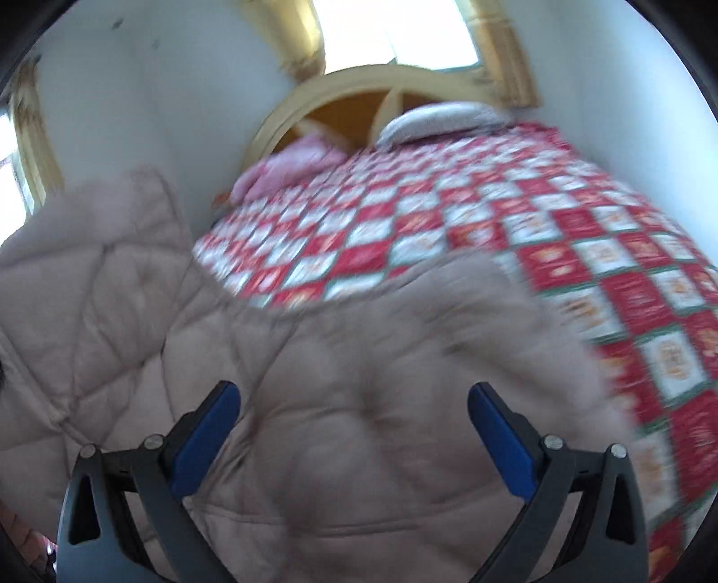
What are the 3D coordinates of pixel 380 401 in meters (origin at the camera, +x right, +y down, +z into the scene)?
(0.023, 0.075, 0.208)

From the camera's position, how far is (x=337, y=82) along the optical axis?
1144 millimetres

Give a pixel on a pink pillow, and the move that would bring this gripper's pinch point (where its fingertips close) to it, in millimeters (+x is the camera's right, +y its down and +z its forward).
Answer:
(292, 168), offset (-272, -672, 1008)

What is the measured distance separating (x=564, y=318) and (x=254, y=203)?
124.1 cm

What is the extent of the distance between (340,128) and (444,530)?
1.69m

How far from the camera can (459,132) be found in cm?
98.0

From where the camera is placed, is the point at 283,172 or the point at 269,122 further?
the point at 269,122

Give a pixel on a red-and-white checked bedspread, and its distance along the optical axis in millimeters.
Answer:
(516, 215), 372 millimeters

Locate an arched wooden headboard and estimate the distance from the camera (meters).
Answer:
(359,85), 1.143 meters

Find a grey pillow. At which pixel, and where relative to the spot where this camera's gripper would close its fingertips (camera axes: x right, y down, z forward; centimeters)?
(442,116), offset (39.8, -86.6, 82.0)

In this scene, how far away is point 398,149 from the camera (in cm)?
108.1

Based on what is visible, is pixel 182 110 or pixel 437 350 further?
pixel 182 110

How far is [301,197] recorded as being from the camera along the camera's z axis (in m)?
0.89

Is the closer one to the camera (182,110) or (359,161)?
(359,161)

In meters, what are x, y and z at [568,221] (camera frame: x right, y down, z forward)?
(0.339, -0.132, 0.316)

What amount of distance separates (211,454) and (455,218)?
466 mm

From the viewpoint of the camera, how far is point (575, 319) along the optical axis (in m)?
0.21

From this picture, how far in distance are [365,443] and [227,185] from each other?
2.05 metres

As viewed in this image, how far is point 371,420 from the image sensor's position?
19.8 centimetres

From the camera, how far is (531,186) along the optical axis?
1.461 ft

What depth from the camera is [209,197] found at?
5.932ft
